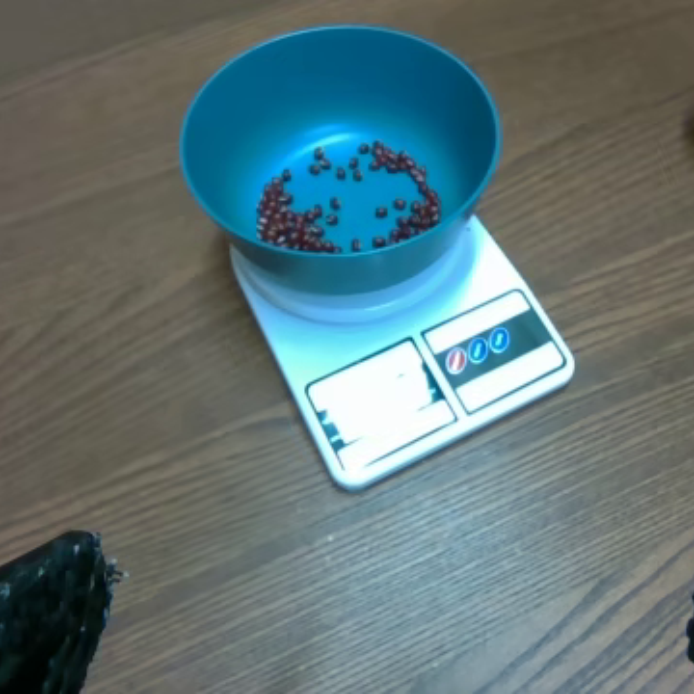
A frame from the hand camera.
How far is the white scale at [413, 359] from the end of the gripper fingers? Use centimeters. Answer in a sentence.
The distance from the fingertips to the white scale at [413, 359] is 26.3 cm.
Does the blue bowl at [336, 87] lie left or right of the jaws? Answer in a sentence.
With the gripper as reference, the blue bowl at [336, 87] sits to the left.
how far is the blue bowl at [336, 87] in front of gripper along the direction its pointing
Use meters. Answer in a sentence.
Along where the gripper points, the separation between its tips and the blue bowl at [336, 87] is 0.350 m.
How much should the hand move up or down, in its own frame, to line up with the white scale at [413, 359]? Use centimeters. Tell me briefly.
You'd move 9.0 cm down.
